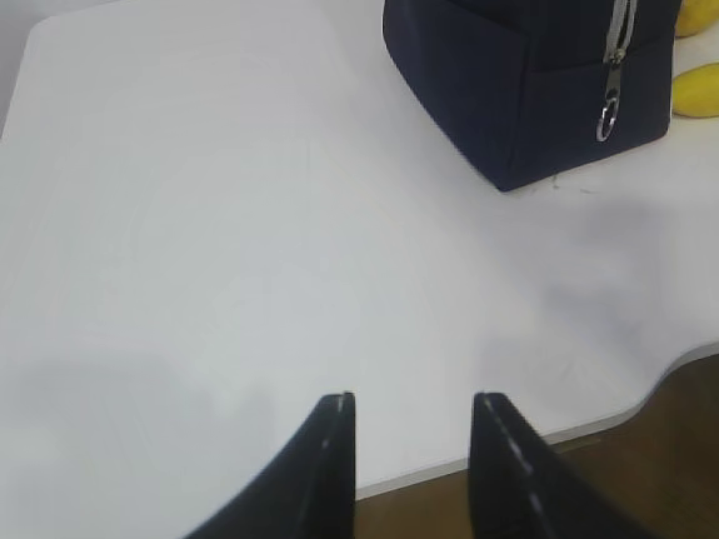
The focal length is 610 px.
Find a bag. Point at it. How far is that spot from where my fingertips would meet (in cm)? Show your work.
Where the fingertips would meet: at (414, 457), depth ≈ 12.0 cm
Bag: at (532, 78), depth ≈ 35.2 cm
Ahead = object depth − fingertip depth = 35.2 − 12.0 = 23.2 cm
Right of the fingertips ≈ 7.2 cm
Down from the fingertips ≈ -14.8 cm
Distance = √(ahead² + right² + down²) = √(23.2² + 7.2² + (-14.8)²) = 28.4 cm
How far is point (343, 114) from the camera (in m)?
0.500
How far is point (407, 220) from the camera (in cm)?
42.4
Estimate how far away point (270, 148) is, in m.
0.484
